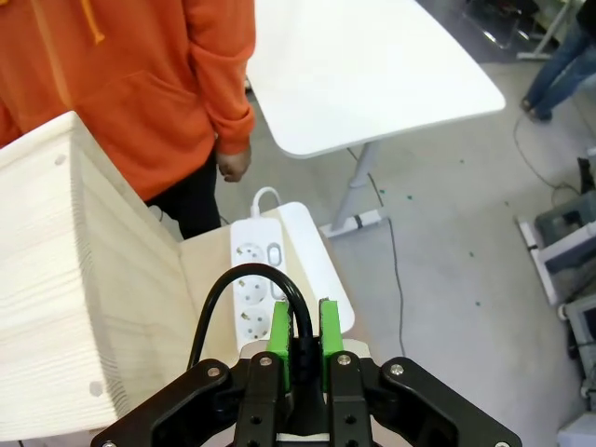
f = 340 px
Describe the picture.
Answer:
A gripper with green fingers holds a black cable over a white power strip beside a pale wooden box, with a person in an orange hoodie and a white table nearby.
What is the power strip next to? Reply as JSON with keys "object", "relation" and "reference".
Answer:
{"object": "power strip", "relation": "next to", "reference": "wooden box"}
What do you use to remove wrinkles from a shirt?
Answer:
An iron
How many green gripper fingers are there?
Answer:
There are two green gripper fingers.
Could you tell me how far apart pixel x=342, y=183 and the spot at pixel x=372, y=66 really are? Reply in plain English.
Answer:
The distance is about 90.9 cm.
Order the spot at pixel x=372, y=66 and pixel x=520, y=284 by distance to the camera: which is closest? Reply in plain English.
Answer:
The closer one is the spot at pixel x=372, y=66.
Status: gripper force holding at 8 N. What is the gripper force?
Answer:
8 N
